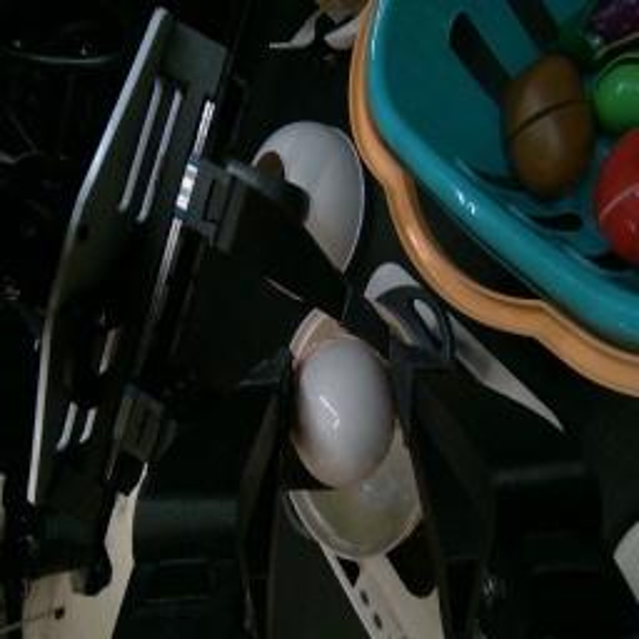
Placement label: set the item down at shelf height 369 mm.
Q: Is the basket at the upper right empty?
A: No, the basket contains several objects.
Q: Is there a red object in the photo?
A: Yes, there is a red object in the photo.
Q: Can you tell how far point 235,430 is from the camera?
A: 3.5 inches.
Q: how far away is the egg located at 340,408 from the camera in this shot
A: 4.9 inches.
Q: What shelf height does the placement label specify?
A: 369 mm
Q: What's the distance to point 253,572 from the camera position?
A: 4.0 inches.
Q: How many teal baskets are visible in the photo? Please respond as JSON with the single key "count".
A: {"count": 1}
